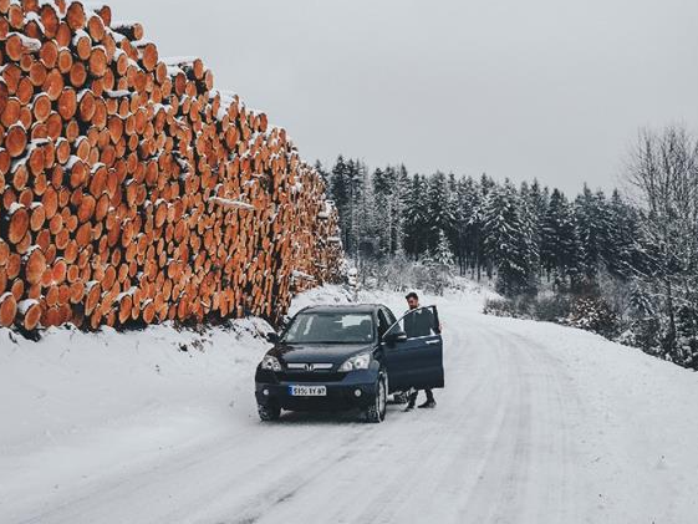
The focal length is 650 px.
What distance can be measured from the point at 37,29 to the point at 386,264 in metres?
59.8

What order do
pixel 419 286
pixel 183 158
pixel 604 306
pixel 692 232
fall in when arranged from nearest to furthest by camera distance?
1. pixel 183 158
2. pixel 692 232
3. pixel 604 306
4. pixel 419 286

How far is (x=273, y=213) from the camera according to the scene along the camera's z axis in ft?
49.2

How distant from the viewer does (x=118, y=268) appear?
928 centimetres

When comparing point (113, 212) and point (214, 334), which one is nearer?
point (113, 212)

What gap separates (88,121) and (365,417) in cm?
531

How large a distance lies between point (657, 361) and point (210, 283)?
484 inches

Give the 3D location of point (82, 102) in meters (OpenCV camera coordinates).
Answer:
(-3.31, -1.98, 8.03)

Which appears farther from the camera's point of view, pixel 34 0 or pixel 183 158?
pixel 183 158

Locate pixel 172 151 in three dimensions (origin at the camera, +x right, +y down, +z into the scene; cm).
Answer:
(-286, -179, 1045)

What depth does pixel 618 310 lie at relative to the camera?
4214cm

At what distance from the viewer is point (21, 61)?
697 cm

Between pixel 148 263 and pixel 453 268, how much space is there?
70.4 metres

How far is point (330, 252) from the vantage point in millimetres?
25451

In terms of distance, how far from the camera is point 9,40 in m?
6.72

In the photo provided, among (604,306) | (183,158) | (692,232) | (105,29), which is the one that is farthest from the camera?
(604,306)

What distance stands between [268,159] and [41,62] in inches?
290

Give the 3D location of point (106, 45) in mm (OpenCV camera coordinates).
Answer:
(-3206, -2860, 8539)

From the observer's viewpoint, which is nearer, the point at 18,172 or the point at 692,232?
the point at 18,172

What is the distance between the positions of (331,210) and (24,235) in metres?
19.7

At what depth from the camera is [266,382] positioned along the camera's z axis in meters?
8.29

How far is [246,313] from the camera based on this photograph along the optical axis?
14269 mm

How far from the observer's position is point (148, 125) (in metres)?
9.58
